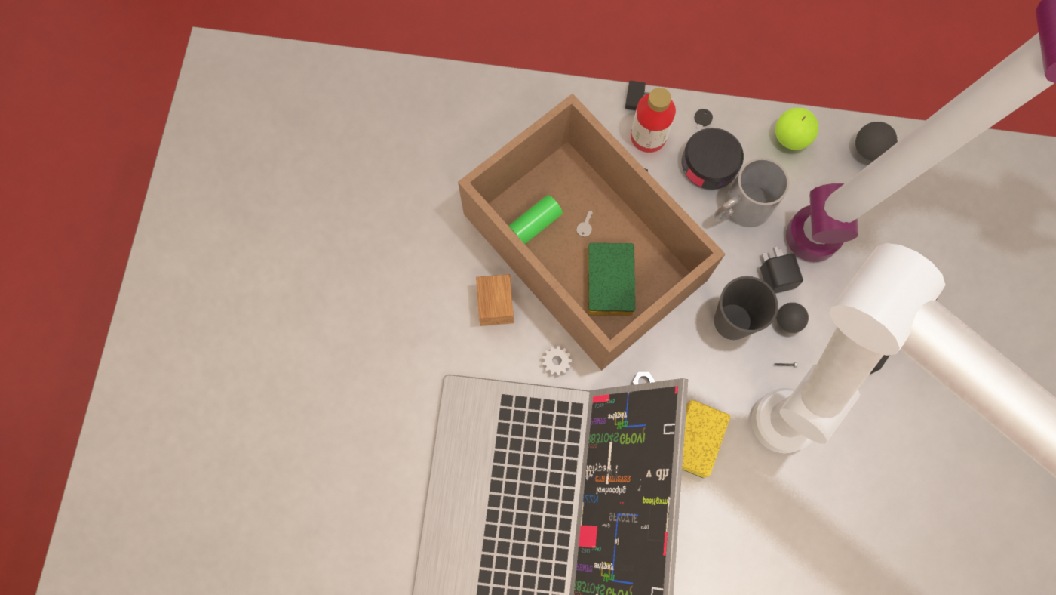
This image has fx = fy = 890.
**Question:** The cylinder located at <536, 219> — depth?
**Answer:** about 1.24 m

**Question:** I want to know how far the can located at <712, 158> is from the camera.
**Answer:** about 1.27 m

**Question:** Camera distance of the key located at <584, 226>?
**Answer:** about 1.28 m

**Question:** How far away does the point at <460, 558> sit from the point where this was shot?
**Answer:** about 1.15 m

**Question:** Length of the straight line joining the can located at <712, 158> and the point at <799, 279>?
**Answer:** about 0.21 m

